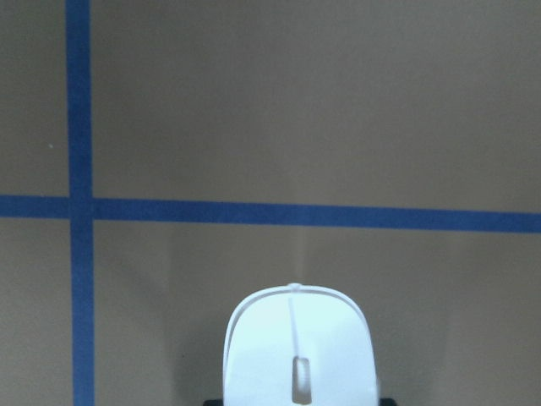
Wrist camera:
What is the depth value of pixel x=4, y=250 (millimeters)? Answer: Looks like 175 mm.
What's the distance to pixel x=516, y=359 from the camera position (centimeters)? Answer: Its depth is about 19.6 cm.
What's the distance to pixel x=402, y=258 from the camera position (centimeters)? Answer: Looks like 18.7 cm.
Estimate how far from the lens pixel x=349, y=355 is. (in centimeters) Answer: It's roughly 16.7 cm from the lens.
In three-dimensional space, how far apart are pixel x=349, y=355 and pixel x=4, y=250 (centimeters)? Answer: Straight line: 15.9 cm.
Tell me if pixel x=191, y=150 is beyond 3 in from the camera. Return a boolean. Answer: true
